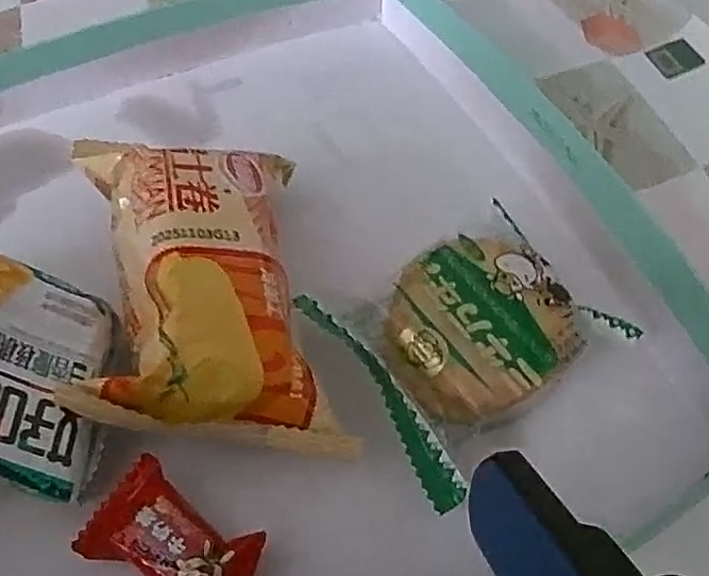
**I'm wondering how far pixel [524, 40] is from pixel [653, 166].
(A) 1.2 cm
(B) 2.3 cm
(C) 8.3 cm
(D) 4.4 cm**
(C)

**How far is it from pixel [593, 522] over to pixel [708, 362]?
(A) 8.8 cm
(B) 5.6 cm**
(B)

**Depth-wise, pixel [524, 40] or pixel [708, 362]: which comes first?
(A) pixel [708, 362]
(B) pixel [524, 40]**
(A)

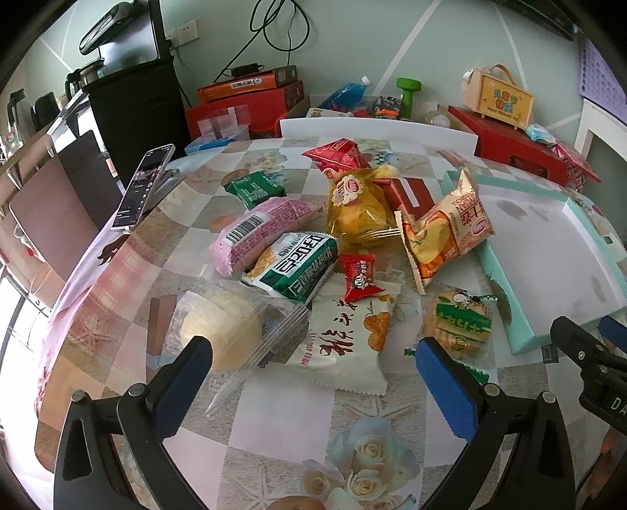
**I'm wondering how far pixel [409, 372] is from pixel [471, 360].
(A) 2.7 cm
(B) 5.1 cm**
(B)

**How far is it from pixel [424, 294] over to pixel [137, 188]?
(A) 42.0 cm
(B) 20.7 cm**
(A)

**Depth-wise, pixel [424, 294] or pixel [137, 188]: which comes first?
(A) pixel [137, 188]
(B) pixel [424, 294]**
(B)

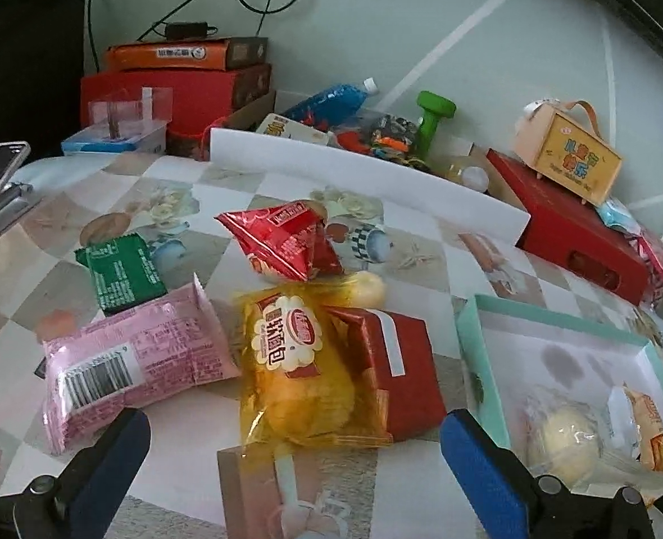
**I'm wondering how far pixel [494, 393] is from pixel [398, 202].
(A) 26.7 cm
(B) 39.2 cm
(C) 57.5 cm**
(A)

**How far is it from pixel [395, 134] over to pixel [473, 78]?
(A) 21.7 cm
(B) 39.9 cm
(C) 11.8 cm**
(A)

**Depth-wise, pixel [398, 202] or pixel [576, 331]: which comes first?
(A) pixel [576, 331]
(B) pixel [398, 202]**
(A)

